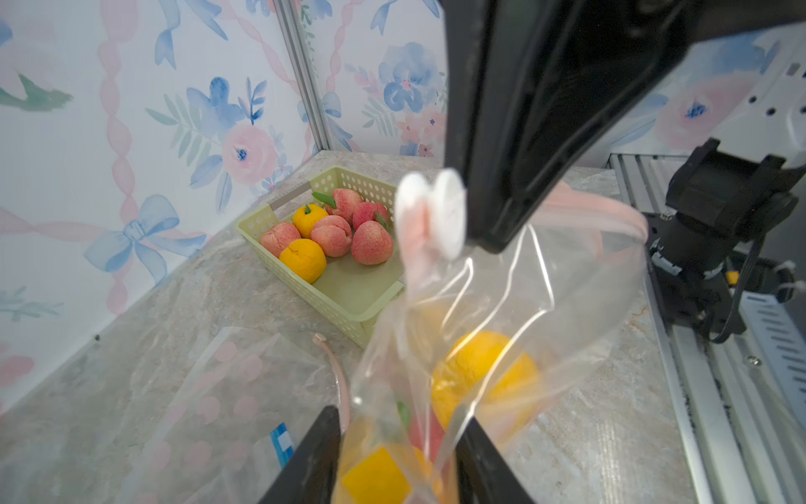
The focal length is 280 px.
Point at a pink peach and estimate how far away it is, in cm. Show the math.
Pixel: (373, 247)
Endpoints: (372, 220), (372, 264)
Size in pixels = 264 - 220 = 44 px
Actual size ≈ 6.2 cm
Distance = focal length × actual size / size in pixels = 280 × 6.2 / 44 = 39.5 cm
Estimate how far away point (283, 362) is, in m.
0.351
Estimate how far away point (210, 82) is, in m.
0.546
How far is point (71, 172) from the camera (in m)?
0.397
